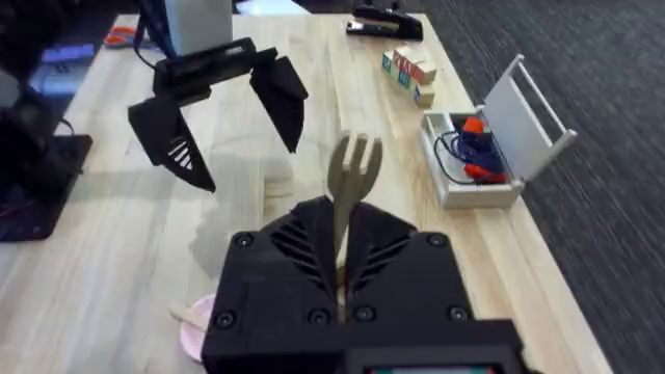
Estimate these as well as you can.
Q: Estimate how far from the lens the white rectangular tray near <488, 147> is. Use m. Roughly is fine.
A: The camera is 0.61 meters from the white rectangular tray near <488, 147>.
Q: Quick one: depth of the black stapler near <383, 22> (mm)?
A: It's roughly 900 millimeters from the lens.
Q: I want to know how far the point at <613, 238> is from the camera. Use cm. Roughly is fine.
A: It's roughly 164 centimeters from the lens.
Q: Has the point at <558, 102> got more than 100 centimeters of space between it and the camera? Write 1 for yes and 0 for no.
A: 1
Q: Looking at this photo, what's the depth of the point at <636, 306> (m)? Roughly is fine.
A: I'd say 1.45 meters.
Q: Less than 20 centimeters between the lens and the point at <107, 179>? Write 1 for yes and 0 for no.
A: 0
